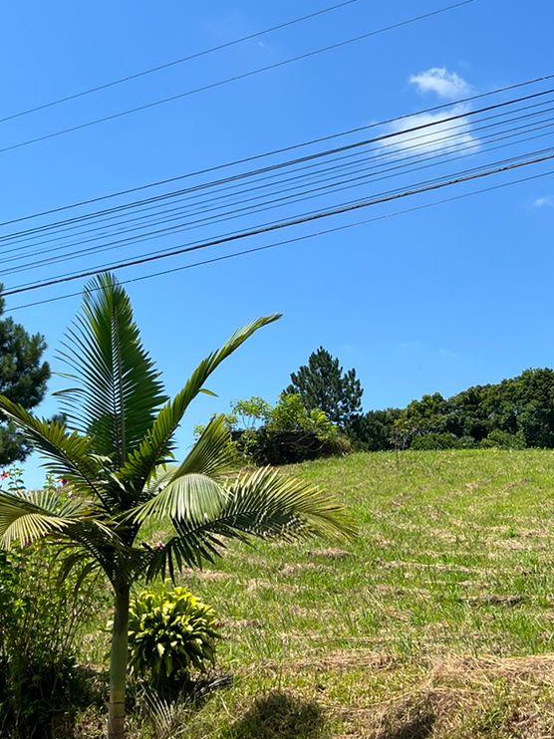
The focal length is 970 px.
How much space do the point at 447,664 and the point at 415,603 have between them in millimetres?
3906

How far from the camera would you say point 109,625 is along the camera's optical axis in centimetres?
1186

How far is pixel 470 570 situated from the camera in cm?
1415

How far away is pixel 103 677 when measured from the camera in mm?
9919

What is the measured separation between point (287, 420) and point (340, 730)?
95.0 ft

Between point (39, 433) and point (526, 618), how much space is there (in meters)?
5.81

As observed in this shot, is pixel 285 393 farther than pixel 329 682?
Yes

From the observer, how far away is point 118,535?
738 cm

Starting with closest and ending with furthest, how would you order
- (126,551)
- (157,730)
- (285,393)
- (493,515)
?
1. (126,551)
2. (157,730)
3. (493,515)
4. (285,393)

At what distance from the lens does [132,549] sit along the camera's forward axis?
745 cm

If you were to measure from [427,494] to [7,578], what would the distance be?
15128 mm

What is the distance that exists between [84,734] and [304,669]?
2098mm

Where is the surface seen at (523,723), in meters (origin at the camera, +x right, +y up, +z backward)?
(1.76, -2.50, -7.20)

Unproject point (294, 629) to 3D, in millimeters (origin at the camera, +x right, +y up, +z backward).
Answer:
(200, -2903, -11312)

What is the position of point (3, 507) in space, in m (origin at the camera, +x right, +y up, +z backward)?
(-2.04, -1.01, -7.43)

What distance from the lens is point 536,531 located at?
17.2 m

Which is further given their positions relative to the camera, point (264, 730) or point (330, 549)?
point (330, 549)

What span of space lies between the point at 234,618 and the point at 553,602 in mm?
3789

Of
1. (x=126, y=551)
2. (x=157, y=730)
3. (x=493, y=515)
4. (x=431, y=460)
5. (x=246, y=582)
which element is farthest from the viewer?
(x=431, y=460)

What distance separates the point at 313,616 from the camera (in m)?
12.0

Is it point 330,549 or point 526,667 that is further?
point 330,549

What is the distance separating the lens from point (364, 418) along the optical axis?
2796 inches

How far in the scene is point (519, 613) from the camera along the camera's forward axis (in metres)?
11.0
